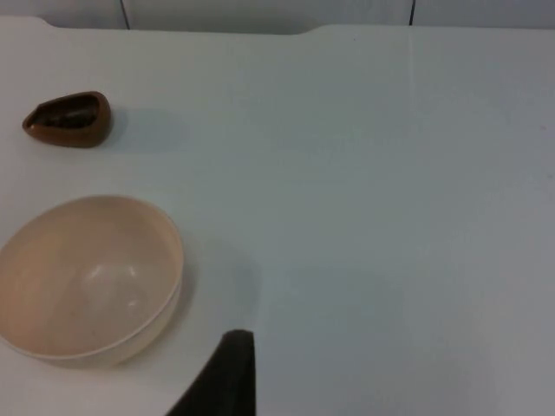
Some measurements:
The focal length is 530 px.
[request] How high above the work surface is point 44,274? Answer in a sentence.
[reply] Its height is 31 mm.
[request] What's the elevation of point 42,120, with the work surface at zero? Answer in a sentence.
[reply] Its height is 18 mm.
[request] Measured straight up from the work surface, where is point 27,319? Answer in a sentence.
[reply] It's 35 mm up.
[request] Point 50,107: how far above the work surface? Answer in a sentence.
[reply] It's 21 mm up.
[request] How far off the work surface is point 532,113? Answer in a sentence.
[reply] Its height is 0 mm.
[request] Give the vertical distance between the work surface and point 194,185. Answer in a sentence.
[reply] Its height is 0 mm.
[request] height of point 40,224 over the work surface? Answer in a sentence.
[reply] Its height is 63 mm.
